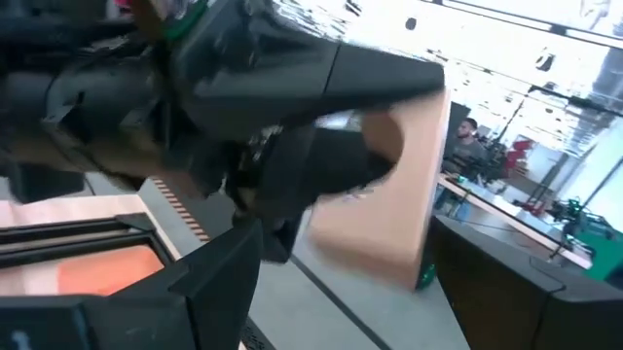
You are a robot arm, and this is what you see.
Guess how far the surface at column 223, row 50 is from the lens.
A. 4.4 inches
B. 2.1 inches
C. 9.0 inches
A
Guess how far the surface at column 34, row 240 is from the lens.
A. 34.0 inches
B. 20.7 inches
B
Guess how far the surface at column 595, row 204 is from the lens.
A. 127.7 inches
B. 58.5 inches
A
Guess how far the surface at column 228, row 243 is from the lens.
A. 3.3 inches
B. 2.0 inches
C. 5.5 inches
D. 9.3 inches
A
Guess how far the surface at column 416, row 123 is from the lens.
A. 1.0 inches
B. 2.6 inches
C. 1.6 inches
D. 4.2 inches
D
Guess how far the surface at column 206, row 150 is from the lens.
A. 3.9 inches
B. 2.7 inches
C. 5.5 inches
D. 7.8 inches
C
